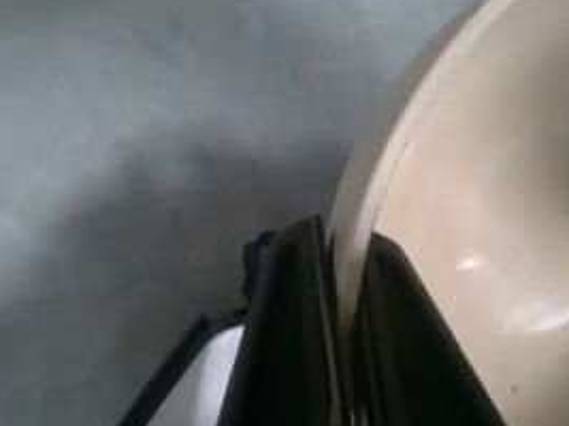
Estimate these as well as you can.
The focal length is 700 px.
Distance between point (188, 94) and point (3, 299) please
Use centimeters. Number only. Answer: 26.0
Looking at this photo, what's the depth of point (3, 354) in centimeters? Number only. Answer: 65.3
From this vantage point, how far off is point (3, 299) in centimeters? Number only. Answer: 64.7
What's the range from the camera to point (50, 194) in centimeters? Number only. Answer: 64.2
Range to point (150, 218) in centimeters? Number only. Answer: 66.1
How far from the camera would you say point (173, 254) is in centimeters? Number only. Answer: 66.9
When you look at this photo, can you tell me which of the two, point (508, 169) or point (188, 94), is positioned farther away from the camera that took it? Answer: point (188, 94)
